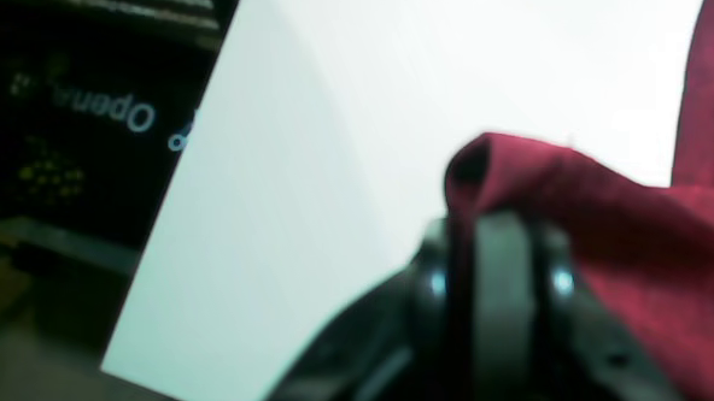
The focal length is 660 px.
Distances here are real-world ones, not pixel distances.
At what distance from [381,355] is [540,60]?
8.63 inches

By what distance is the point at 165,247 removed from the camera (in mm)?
319

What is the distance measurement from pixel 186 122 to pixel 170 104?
4.0 centimetres

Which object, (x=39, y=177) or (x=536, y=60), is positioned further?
(x=39, y=177)

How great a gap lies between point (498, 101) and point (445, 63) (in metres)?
0.031

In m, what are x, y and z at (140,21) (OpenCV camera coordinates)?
(-0.282, -0.235, 0.997)

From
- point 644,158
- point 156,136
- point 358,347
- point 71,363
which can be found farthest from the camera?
point 71,363

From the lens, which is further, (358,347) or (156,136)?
(156,136)

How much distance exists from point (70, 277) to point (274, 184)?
46.73 inches

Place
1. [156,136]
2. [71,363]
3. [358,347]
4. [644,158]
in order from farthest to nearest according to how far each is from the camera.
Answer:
1. [71,363]
2. [156,136]
3. [644,158]
4. [358,347]

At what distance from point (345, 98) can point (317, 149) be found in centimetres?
2.6

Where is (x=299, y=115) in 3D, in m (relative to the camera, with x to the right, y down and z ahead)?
(-0.024, -0.037, 0.314)

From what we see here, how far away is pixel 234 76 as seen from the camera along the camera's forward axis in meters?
0.336

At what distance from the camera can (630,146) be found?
0.816 feet

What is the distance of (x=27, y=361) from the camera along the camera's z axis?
1.333 metres

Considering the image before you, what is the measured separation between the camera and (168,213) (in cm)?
32.5

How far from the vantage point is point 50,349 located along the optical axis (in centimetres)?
132.7

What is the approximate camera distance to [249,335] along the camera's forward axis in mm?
288

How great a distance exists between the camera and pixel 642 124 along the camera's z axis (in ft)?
0.819

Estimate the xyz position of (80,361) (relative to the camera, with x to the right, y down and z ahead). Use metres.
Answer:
(-0.505, 0.305, 1.292)

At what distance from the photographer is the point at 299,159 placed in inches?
12.07

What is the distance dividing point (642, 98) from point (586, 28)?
4.0 centimetres

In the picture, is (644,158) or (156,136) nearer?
(644,158)
